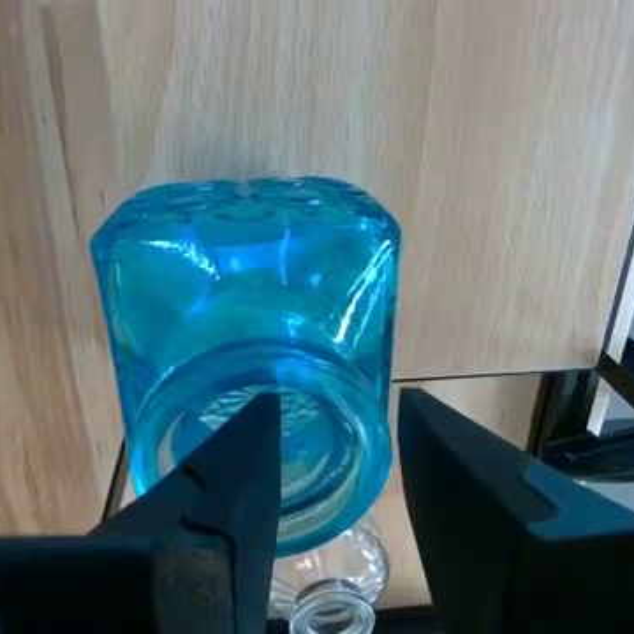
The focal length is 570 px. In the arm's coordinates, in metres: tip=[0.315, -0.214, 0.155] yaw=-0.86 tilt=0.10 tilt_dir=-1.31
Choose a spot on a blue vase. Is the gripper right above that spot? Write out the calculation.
Blue vase: at (245, 360)
Spot straight below the gripper: (334, 386)
Gap right in the image ≈ -0.018 m
Gap up in the image ≈ 0.005 m
Image right, in the arm's axes = (cos(yaw), sin(yaw)) = (cos(-0.86), sin(-0.86)) = (0.652, -0.758)
Image up, in the arm's axes = (-sin(yaw), cos(yaw)) = (0.758, 0.652)
Move = gap right × image right + gap up × image up = -0.018 × (0.652, -0.758) + 0.005 × (0.758, 0.652) = (-0.008, 0.017) m
Target = tip + move = (0.315, -0.214) + (-0.008, 0.017) = (0.307, -0.197) m
Length of the move = √((-0.008)² + 0.017²) = 0.019 m
Lined up (within 0.02 m)? 0.019 < 0.02, so yes
